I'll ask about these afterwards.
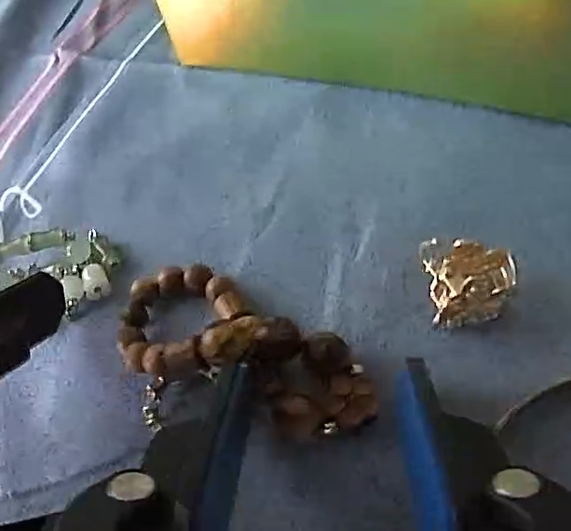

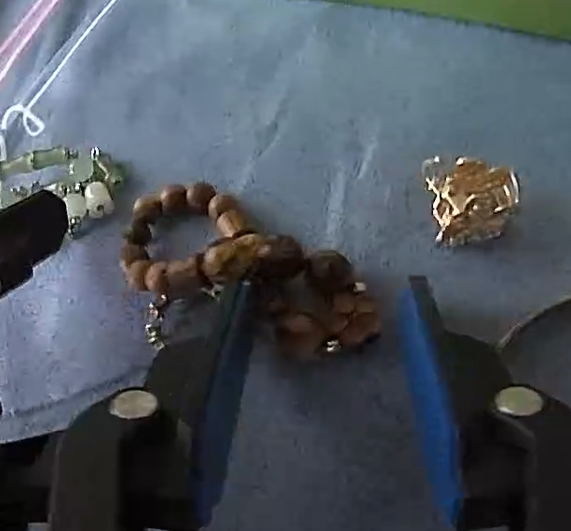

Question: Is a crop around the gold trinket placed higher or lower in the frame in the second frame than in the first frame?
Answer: higher

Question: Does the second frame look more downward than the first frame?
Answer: yes

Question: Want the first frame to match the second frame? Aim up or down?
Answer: down

